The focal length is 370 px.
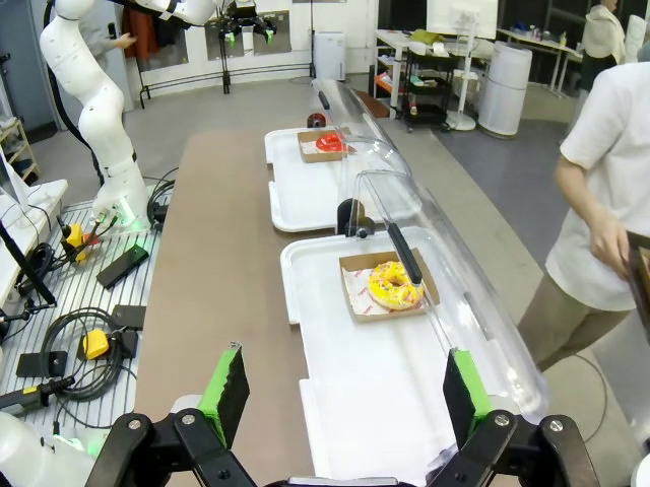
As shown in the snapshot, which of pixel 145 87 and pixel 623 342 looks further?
pixel 145 87

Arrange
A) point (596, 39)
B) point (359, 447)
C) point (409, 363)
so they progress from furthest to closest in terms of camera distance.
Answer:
point (596, 39) → point (409, 363) → point (359, 447)

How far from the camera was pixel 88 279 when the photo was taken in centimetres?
84.4

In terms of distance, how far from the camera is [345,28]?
3673 millimetres

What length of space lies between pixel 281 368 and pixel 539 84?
5.922 m

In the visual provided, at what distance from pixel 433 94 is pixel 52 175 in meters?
3.658

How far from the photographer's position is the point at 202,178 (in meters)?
0.905

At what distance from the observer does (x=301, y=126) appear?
3.637 ft

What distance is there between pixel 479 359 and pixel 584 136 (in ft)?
1.734

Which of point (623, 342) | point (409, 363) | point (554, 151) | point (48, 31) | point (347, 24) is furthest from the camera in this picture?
point (347, 24)

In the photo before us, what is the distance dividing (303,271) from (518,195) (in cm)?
228.2

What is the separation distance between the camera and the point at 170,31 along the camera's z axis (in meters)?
3.389

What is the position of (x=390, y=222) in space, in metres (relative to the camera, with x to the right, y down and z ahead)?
(0.081, -0.037, 0.460)

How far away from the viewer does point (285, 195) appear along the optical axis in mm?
830

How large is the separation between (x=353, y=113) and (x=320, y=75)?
3493 millimetres

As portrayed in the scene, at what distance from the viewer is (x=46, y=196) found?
1.020m

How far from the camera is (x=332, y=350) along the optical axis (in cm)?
53.7

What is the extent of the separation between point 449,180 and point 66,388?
8.197ft

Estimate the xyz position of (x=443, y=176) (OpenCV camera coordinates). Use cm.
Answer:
(84.1, -54.6, 252.3)

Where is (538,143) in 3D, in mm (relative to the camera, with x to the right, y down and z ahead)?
(2039, -1041, 3028)

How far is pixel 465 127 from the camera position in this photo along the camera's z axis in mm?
3079

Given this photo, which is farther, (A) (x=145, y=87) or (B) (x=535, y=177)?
(A) (x=145, y=87)
